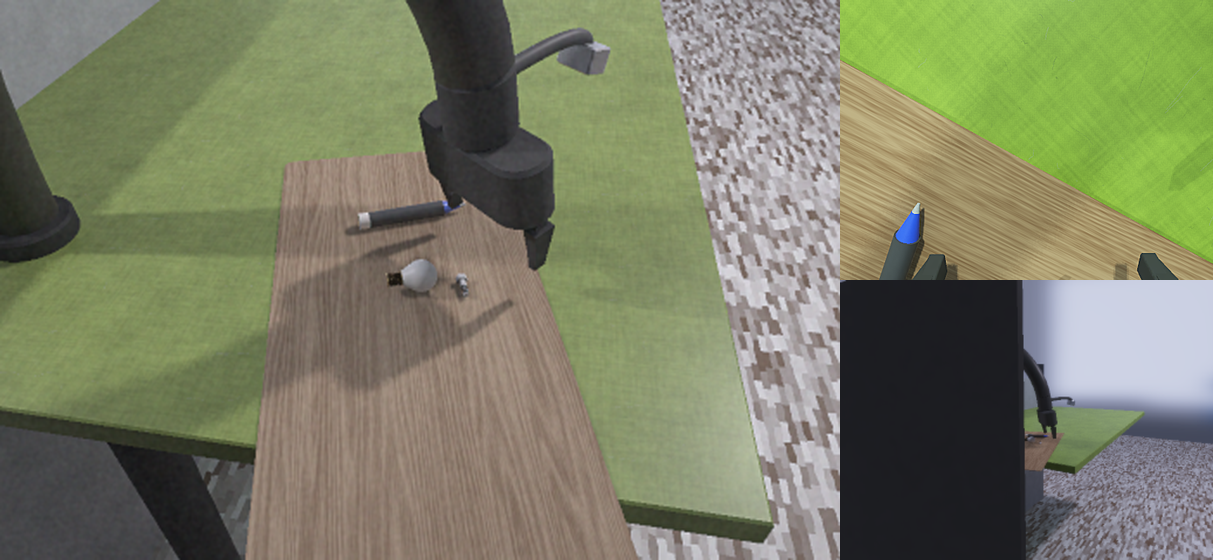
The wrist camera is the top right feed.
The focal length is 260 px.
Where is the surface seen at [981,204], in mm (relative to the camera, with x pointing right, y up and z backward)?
(-30, -42, -169)

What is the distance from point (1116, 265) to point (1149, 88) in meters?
0.12

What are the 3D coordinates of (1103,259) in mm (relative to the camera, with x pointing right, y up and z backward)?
(54, -83, -179)

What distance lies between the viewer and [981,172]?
164 mm

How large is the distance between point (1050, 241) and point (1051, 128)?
0.08 metres

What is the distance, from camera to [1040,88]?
155 mm

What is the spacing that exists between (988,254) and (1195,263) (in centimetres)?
14.6

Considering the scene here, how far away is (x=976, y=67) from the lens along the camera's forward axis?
15.2 centimetres

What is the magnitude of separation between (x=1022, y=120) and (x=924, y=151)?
0.06 metres

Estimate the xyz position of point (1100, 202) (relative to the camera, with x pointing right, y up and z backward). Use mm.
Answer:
(49, -42, -170)

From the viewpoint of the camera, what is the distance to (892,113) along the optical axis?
6.10 inches

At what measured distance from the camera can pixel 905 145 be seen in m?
0.16

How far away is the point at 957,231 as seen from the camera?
6.81 inches

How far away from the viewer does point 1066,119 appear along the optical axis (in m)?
0.16

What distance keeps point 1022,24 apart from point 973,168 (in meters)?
0.09

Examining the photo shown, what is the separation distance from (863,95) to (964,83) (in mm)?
60

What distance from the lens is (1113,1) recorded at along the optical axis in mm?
145

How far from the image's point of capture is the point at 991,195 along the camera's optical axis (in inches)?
6.59
